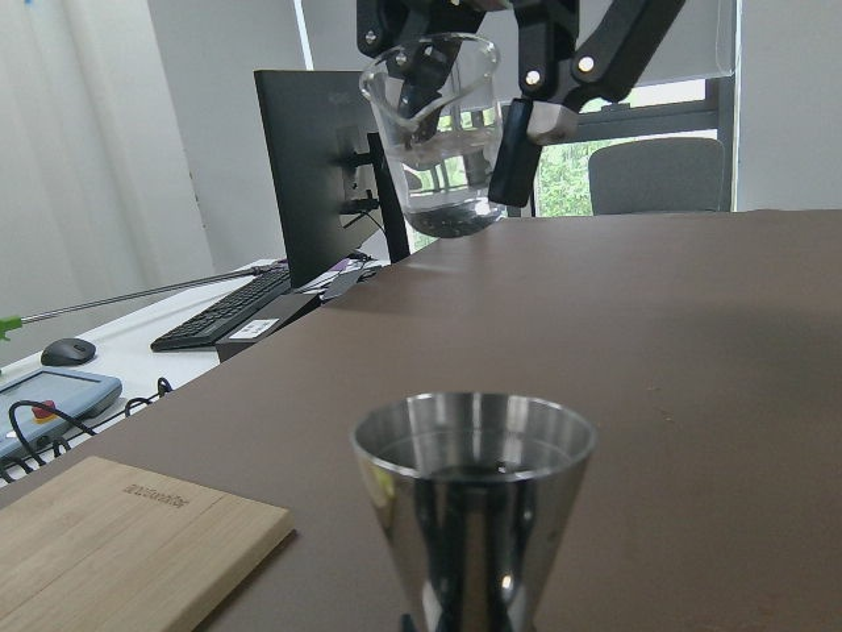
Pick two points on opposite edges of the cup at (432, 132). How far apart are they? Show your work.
True size ≈ 7.5 cm
Edge pixels: (427, 37), (439, 236)
Apparent size = √((439 − 427)² + (236 − 37)²) = 199 px
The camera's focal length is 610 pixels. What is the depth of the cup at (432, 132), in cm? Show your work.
Distance from the camera = focal length × true size ÷ apparent size = 610 × 7.5 ÷ 199 = 23.0 cm
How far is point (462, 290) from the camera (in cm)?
92.3
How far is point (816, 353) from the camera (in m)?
0.588
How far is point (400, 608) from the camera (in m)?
0.363
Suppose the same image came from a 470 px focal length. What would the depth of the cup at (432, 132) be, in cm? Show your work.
Distance from the camera = focal length × true size ÷ apparent size = 470 × 7.5 ÷ 199 = 17.7 cm
